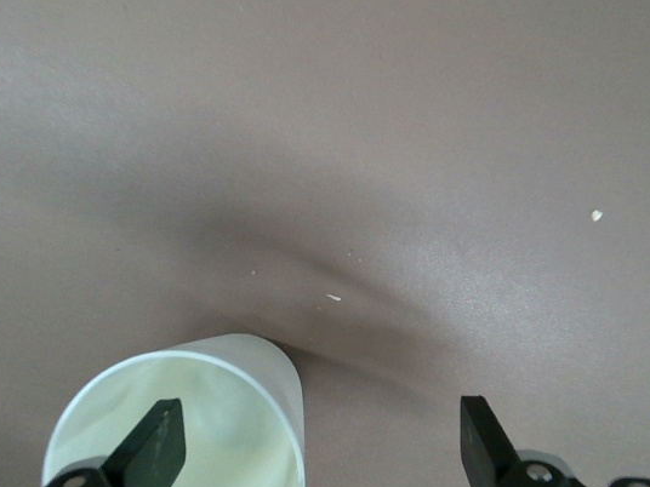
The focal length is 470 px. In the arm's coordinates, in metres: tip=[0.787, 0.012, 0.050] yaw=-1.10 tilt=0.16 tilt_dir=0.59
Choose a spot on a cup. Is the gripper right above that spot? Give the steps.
Cup: at (249, 458)
Where the gripper would land: (331, 368)
Gap right in the image ≈ -0.037 m
Gap up in the image ≈ -0.039 m
Image right, in the arm's axes = (cos(yaw), sin(yaw)) = (cos(-1.10), sin(-1.10)) = (0.454, -0.891)
Image up, in the arm's axes = (-sin(yaw), cos(yaw)) = (0.891, 0.454)
Move = gap right × image right + gap up × image up = -0.037 × (0.454, -0.891) + (-0.039) × (0.891, 0.454) = (-0.052, 0.015) m
New position = tip + move = (0.787, 0.012) + (-0.052, 0.015) = (0.735, 0.027) m
Length of the move = √((-0.052)² + 0.015²) = 0.054 m
Lined up (within 0.02 m)? 0.054 ≥ 0.02, so no
